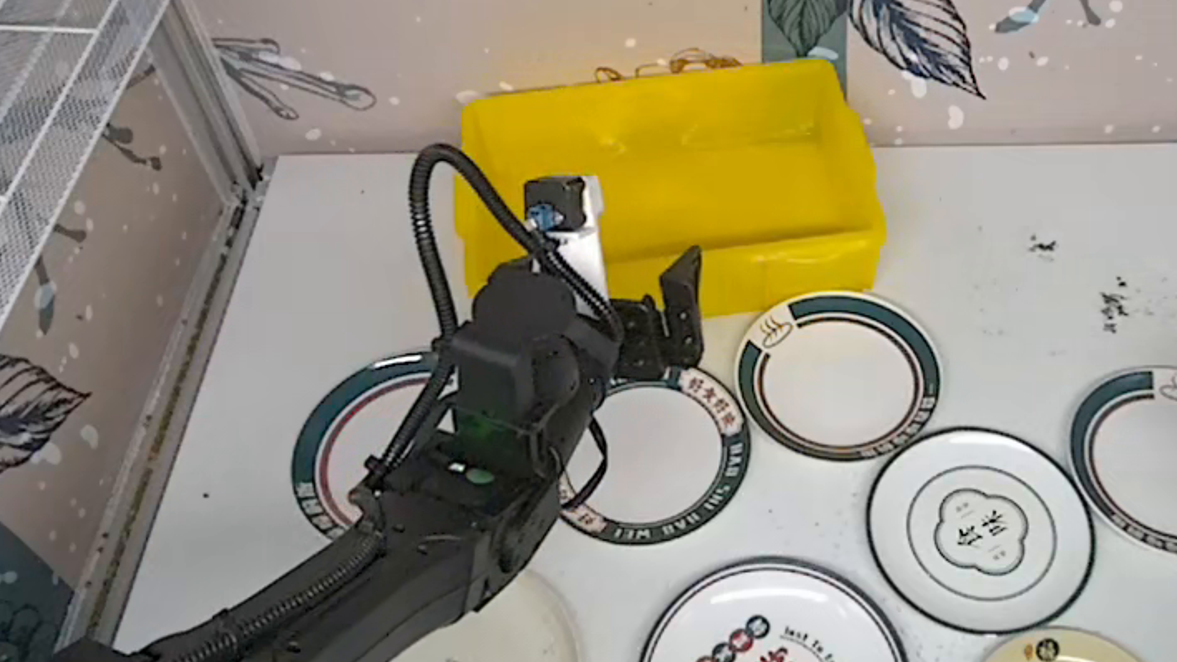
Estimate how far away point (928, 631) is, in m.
0.91
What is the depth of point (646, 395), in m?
1.05
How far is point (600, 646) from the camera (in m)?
0.90
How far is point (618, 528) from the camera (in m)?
0.96
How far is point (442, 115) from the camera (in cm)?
125.6
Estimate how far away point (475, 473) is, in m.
0.66
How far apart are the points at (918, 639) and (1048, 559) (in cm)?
12.4
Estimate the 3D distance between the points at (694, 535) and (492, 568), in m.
0.33
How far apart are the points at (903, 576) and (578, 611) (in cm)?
25.3
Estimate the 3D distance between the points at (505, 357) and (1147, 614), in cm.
57.1
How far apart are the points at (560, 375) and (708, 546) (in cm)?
33.9
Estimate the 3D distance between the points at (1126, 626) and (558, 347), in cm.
52.4
